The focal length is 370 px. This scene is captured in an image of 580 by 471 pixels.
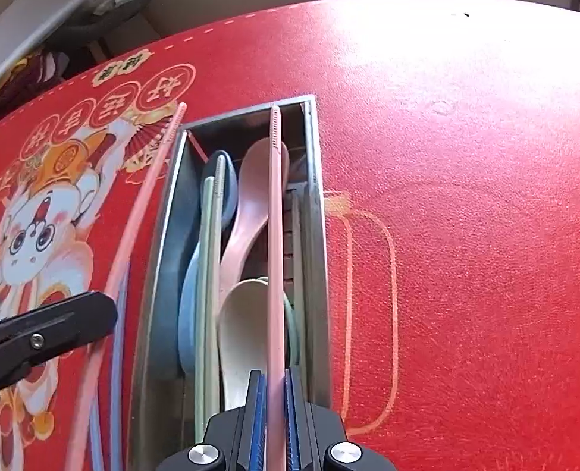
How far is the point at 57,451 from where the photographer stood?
7.32 inches

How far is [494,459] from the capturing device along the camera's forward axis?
13.4 cm

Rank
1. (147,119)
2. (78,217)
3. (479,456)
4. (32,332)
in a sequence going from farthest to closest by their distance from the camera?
(147,119) > (78,217) > (479,456) > (32,332)

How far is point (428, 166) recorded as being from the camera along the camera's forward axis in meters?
0.230

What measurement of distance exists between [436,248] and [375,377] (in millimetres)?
81

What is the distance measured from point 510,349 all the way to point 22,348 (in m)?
0.213

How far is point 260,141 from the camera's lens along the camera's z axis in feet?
0.794

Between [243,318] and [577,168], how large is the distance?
0.251 meters

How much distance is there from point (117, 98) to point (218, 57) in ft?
0.432

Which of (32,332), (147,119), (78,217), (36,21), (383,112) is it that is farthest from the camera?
(36,21)

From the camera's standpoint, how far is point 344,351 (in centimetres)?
18.2

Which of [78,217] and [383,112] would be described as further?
[78,217]

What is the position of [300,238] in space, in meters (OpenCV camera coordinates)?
(0.006, 0.002, 0.217)

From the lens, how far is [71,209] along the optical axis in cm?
30.5

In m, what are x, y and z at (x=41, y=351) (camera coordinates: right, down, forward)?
(-0.081, 0.035, 0.096)

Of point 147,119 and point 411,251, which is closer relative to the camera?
point 411,251

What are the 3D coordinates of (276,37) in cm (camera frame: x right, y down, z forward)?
(-1.2, -22.0, 36.4)

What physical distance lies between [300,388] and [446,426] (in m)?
0.100

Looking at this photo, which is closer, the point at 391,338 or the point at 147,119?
the point at 391,338

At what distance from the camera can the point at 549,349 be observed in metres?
0.154

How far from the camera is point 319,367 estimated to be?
0.465 ft

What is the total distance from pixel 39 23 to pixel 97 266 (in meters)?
0.909

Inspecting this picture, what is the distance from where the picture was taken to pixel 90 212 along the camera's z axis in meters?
0.293
